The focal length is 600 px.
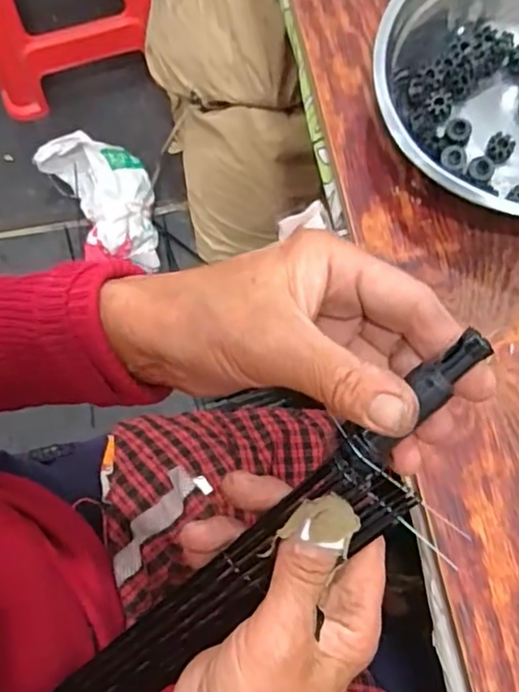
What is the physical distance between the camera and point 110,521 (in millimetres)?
493

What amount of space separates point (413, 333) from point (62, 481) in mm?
394

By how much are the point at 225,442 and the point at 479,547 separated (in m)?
0.27

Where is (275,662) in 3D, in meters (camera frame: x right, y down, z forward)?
(0.006, 0.120, 0.212)

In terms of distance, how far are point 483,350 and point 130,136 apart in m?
1.38

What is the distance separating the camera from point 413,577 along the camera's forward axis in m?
1.04

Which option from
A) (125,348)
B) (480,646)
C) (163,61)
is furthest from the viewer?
(163,61)

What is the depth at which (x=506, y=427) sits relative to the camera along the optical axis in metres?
0.40

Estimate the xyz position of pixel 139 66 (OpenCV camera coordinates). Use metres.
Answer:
(-0.253, -0.578, 1.416)

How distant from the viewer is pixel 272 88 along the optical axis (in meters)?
0.91

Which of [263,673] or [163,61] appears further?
[163,61]

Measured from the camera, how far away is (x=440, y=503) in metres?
0.38

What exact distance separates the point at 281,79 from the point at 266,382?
73.8cm

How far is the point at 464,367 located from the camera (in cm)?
22.6

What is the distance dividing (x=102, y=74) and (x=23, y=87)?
17.0 centimetres

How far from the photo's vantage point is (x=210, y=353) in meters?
0.24

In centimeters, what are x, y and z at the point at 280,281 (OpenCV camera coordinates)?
(0.9, -2.3, 24.5)

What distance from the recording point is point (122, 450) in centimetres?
54.3

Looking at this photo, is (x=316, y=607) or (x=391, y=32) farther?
(x=391, y=32)

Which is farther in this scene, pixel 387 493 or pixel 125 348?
pixel 125 348

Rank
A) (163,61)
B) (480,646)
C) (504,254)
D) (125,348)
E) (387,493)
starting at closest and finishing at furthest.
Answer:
(387,493), (125,348), (480,646), (504,254), (163,61)

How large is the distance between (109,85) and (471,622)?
4.555 feet

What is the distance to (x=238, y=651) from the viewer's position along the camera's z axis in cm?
21.9
